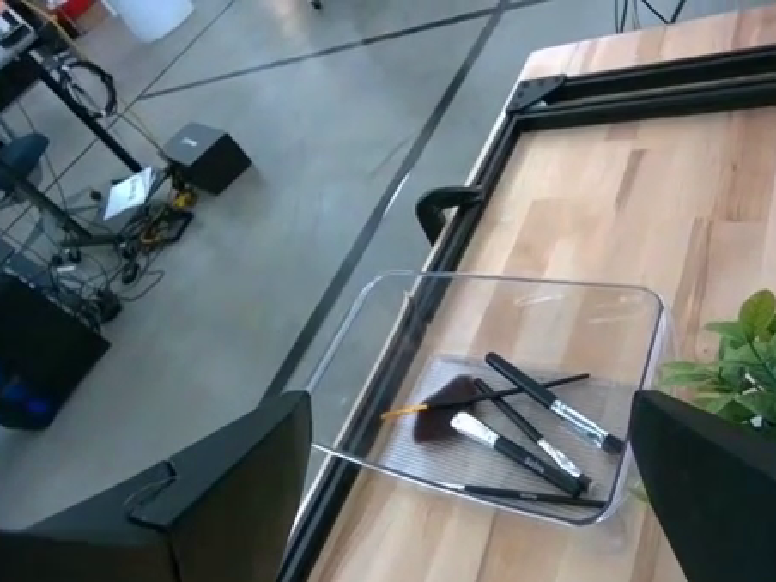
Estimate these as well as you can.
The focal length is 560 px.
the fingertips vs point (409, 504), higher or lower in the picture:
higher
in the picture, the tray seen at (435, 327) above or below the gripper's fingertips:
above
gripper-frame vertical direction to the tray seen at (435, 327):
down
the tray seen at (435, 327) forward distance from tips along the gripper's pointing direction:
40.6 cm
